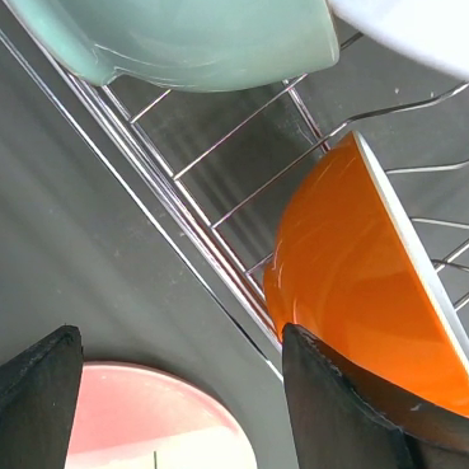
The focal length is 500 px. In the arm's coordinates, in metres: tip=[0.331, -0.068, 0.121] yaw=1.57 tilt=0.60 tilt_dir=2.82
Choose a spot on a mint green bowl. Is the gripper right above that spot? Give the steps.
Mint green bowl: pixel (179, 28)
Spot straight below the gripper: (137, 252)
Offset right in the picture ≈ -0.003 m
Offset up in the picture ≈ 0.081 m
Picture right, in the arm's axes = (cos(yaw), sin(yaw)) = (cos(1.57), sin(1.57)) = (0.001, 1.000)
Picture up, in the arm's axes = (-sin(yaw), cos(yaw)) = (-1.000, 0.001)
Move = offset right × picture right + offset up × picture up = -0.003 × (0.001, 1.000) + 0.081 × (-1.000, 0.001) = (-0.081, -0.003) m
New position = tip + move = (0.331, -0.068) + (-0.081, -0.003) = (0.250, -0.071) m
Distance to move = √((-0.081)² + (-0.003)²) = 0.081 m
Lined up (within 0.02 m)? 0.081 ≥ 0.02, so no
